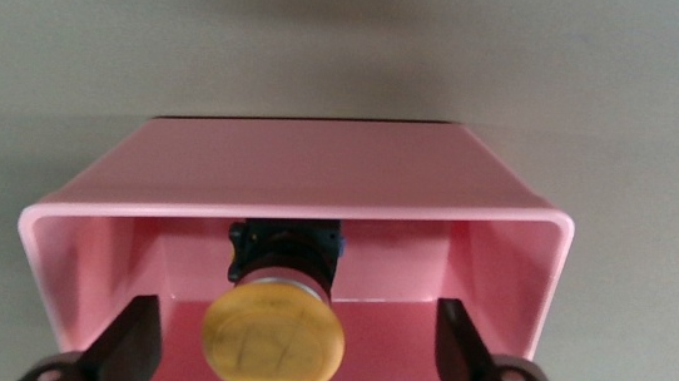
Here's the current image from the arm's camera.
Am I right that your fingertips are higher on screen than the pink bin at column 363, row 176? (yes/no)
No
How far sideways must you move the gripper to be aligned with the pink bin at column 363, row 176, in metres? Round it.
right 0.02
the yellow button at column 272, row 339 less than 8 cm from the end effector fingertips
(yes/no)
Yes
